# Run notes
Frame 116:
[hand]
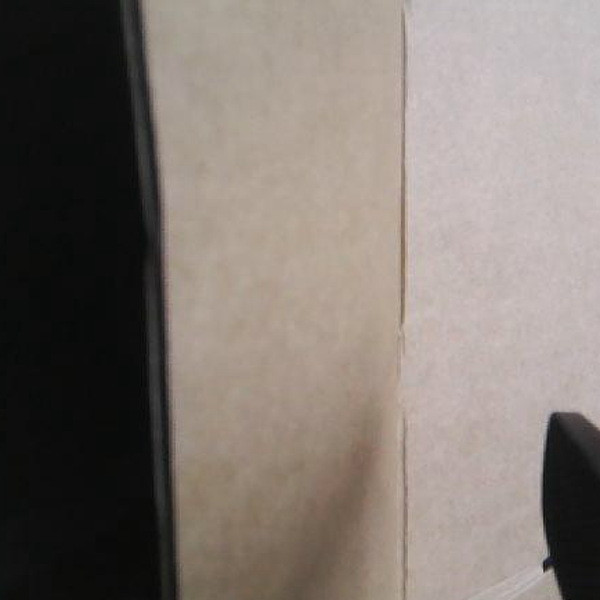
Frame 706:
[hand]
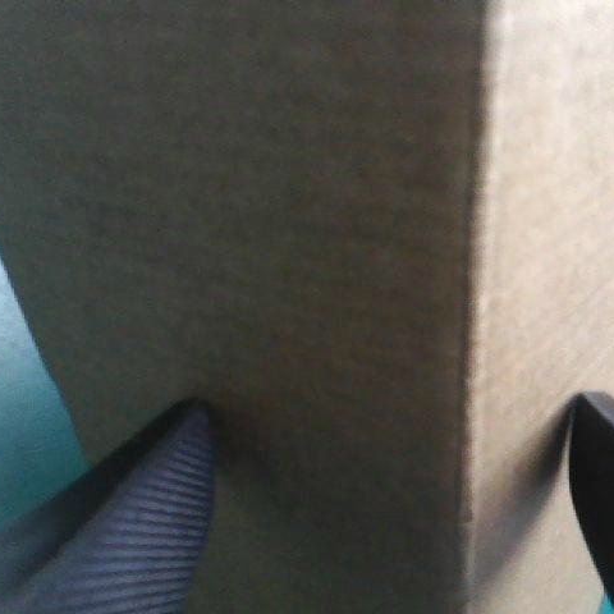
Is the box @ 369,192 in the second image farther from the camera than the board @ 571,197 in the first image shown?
No.
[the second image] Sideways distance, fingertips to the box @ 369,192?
Left: 0.4cm.
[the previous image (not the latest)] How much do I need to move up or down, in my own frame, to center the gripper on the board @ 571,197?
Up: 2.5cm.
